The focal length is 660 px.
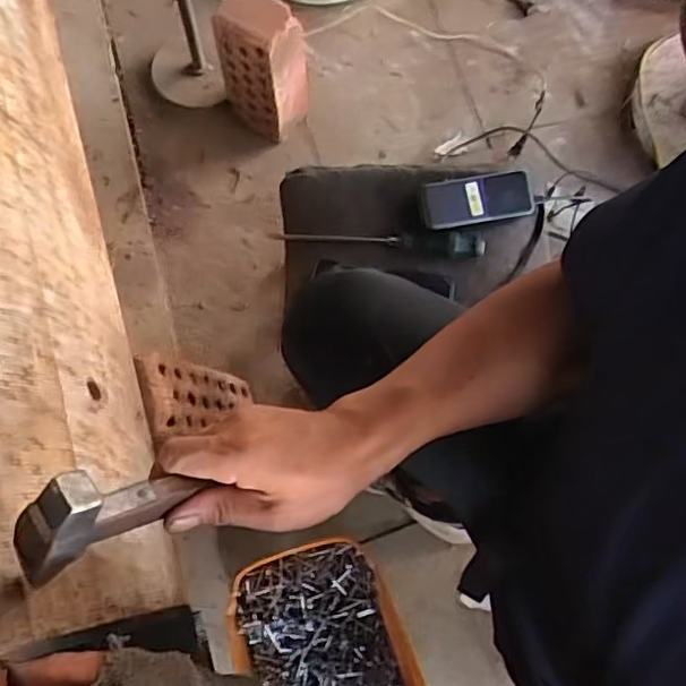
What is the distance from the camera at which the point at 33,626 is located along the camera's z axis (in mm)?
353

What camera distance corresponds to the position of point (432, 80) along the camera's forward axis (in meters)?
1.185

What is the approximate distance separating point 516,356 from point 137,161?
0.874 metres

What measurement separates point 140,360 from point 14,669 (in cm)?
48.2

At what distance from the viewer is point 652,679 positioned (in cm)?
30.9

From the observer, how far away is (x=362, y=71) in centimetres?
118.5

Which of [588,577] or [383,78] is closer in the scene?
[588,577]

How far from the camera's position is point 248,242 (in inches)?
42.26

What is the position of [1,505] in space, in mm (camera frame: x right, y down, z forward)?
(-191, 91, 368)

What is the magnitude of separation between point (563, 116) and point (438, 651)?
0.901 meters

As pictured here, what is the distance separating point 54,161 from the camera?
57.3cm

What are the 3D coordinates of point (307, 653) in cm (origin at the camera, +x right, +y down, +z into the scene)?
(-2.7, 23.3, 49.4)

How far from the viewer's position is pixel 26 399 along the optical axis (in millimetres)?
413

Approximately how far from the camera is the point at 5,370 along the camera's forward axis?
1.341ft

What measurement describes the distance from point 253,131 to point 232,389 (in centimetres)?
48.2

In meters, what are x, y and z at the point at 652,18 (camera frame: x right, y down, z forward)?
(0.569, -0.596, 1.210)

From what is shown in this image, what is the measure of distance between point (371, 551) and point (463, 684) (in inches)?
8.16

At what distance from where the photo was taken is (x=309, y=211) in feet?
2.629

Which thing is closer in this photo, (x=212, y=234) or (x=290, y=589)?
(x=290, y=589)

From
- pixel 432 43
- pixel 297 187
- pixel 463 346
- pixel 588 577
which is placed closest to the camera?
pixel 588 577

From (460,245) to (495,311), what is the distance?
1.008 feet

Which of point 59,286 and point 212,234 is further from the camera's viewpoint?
point 212,234

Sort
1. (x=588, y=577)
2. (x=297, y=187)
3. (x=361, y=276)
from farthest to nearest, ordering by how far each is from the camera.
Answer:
(x=297, y=187) → (x=361, y=276) → (x=588, y=577)
